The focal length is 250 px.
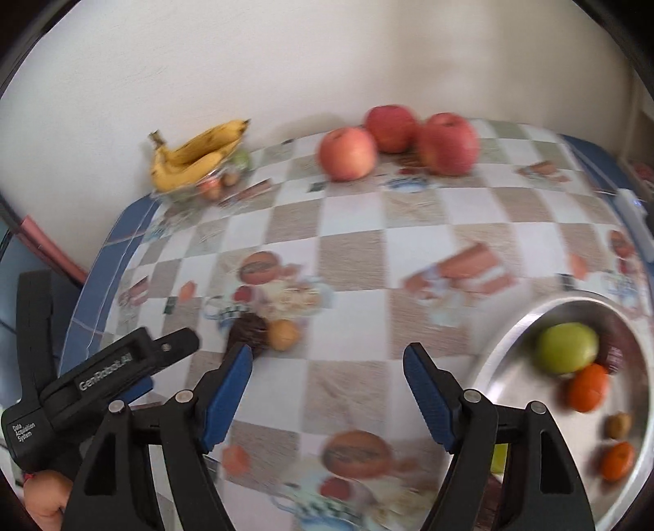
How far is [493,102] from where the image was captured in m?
0.274

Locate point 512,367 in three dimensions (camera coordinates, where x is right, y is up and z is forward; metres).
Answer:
(0.142, -0.066, 0.144)

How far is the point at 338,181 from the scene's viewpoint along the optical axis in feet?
0.994

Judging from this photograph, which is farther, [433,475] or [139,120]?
[139,120]

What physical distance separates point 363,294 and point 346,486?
0.527 ft

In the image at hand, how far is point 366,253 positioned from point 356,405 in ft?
0.445

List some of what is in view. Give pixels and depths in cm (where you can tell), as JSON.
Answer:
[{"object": "small yellow-brown fruit", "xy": [283, 334], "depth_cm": 19.7}, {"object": "small brown fruit", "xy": [618, 425]}, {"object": "steel bowl", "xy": [502, 367], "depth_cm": 14.0}, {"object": "green fruit", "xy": [567, 347]}]

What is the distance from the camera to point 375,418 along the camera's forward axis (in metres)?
0.163

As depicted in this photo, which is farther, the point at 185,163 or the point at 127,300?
the point at 185,163

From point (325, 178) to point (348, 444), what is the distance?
0.304 metres

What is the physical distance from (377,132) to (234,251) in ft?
0.783

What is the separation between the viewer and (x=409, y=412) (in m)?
0.158

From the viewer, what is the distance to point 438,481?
0.123 metres

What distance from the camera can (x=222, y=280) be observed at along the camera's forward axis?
269 millimetres

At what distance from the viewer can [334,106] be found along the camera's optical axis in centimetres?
35.0

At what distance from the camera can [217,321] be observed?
0.245m

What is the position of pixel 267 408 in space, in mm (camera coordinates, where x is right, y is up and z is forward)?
(-48, -107, 186)

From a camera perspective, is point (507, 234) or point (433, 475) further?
point (507, 234)
